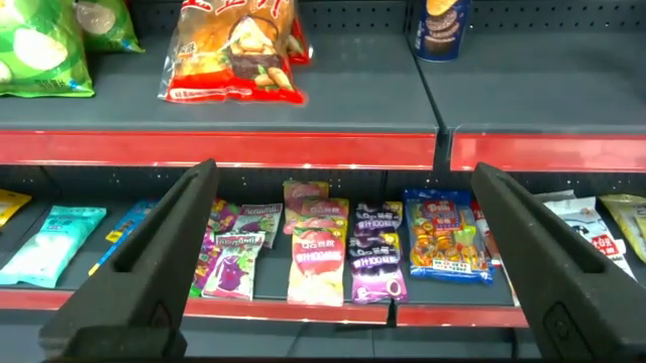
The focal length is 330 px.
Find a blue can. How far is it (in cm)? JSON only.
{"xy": [442, 19], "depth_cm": 44.9}
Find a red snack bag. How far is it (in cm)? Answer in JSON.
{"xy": [227, 64], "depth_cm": 39.9}
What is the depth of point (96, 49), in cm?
53.9
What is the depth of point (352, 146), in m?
0.366
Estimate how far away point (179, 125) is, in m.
0.379
